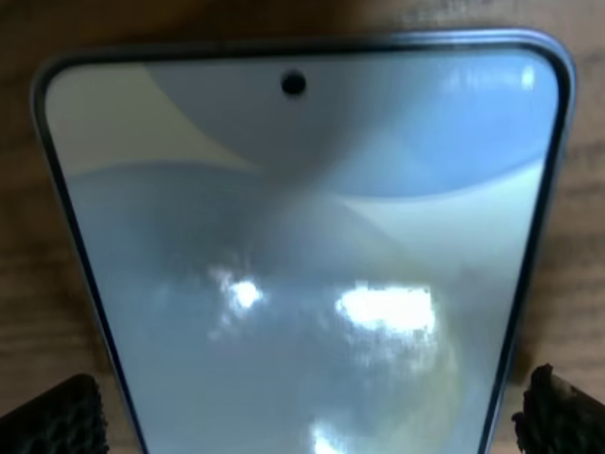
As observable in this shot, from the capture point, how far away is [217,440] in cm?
10.0

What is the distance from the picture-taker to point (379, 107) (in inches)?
2.75

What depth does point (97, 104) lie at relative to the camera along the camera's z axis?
0.07 metres

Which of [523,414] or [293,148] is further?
[523,414]

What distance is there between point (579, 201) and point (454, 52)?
0.116ft

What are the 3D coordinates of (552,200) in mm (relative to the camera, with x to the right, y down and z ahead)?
(43, -5, 80)

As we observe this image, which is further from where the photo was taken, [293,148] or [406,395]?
[406,395]

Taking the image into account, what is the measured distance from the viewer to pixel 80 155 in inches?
2.92

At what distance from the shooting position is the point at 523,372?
0.10 metres

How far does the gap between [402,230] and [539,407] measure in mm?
47

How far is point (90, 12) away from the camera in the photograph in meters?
0.07

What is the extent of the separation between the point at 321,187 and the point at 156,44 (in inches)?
1.27

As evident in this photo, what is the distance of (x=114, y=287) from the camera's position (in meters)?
0.08

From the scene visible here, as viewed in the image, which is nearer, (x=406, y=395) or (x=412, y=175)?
(x=412, y=175)

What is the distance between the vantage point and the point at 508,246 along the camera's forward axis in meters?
0.08

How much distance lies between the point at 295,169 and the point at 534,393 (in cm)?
6.6

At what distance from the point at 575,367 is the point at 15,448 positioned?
0.10 meters

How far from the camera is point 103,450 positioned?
9.8 cm

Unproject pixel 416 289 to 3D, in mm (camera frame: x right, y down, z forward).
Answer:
(20, 11, 82)

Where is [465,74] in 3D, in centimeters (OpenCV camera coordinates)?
(2.4, -2.2, 6.8)
